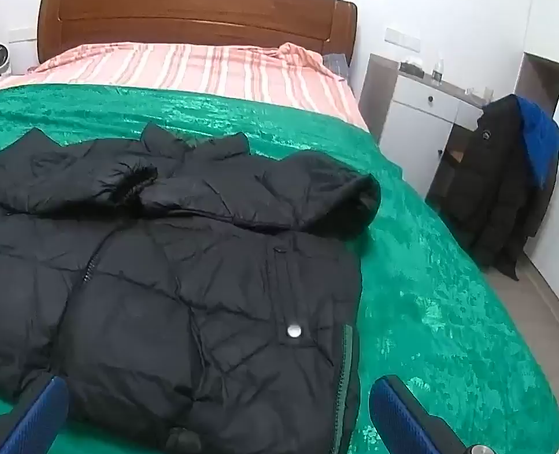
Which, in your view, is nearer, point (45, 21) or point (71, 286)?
point (71, 286)

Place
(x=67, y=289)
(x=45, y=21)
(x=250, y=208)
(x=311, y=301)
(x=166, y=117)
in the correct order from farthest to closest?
(x=45, y=21), (x=166, y=117), (x=250, y=208), (x=311, y=301), (x=67, y=289)

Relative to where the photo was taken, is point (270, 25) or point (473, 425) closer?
point (473, 425)

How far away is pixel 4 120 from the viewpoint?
727mm

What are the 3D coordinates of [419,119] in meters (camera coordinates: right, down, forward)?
(0.806, -0.616, 1.852)

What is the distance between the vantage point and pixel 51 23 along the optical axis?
1.595 meters

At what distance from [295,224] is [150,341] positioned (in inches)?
9.67

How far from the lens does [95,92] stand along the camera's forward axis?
1054mm

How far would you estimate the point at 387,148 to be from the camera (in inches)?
76.56

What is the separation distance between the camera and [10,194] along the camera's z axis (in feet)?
1.271

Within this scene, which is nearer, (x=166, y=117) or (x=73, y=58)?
(x=166, y=117)

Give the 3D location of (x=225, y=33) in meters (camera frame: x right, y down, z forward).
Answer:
(-0.254, -1.111, 1.800)

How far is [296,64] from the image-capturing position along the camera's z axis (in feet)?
5.982

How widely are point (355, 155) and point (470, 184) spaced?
1.096 meters

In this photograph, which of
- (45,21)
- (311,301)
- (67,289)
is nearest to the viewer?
(67,289)

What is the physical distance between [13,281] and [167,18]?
1.948 m

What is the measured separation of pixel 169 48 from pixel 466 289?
1747 mm

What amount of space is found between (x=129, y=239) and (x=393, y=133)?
1.827 metres

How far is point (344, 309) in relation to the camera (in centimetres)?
34.4

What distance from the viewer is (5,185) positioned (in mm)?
409

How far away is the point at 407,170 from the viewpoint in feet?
6.637

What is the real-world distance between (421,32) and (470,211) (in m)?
1.243

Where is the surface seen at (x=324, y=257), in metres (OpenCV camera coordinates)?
(0.052, 0.034, 0.409)
